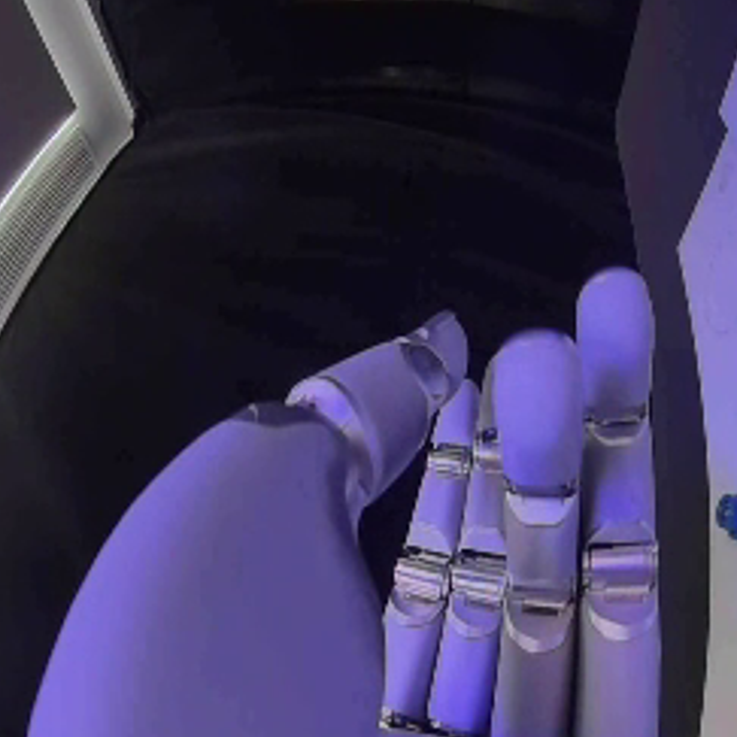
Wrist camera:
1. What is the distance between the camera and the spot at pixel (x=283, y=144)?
Its depth is about 115.3 centimetres.
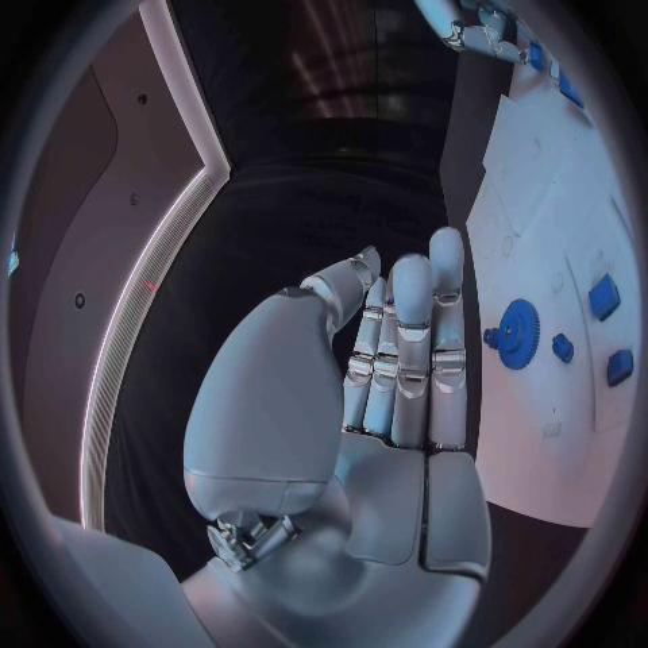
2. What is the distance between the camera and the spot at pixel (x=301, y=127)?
Its depth is about 101.9 centimetres.
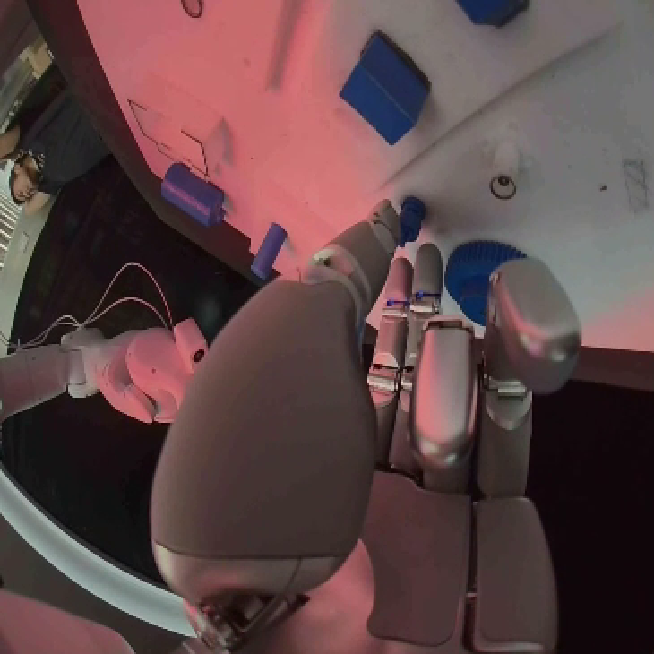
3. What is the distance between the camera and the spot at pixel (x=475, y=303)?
Its depth is about 12.0 centimetres.
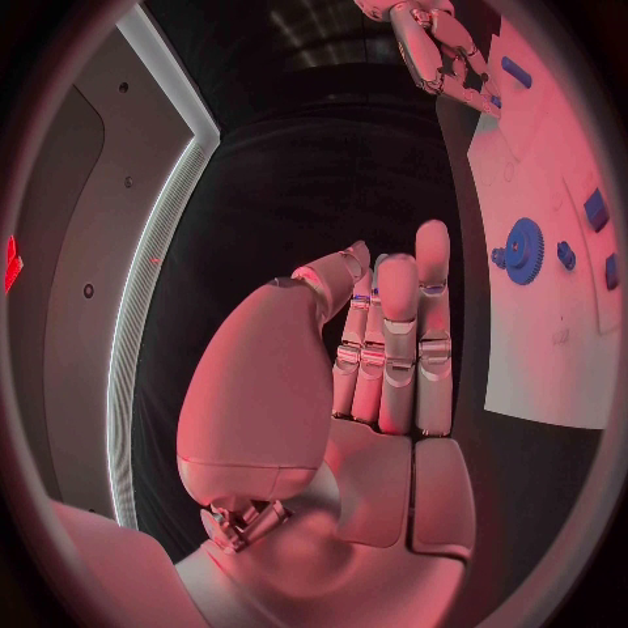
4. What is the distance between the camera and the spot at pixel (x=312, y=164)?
Its depth is about 77.2 centimetres.
